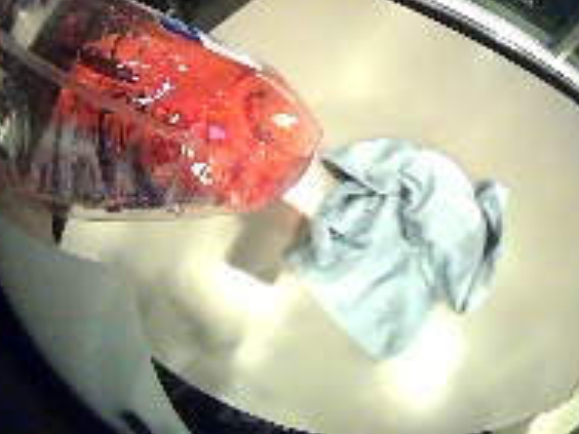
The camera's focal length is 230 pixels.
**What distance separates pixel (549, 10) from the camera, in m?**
about 0.441 m

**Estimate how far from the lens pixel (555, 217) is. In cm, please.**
about 30.9 cm

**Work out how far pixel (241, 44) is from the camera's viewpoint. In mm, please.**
about 404 mm

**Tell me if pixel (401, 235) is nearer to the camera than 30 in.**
yep

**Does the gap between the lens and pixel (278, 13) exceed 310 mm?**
yep

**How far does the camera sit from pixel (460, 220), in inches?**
about 11.4 in

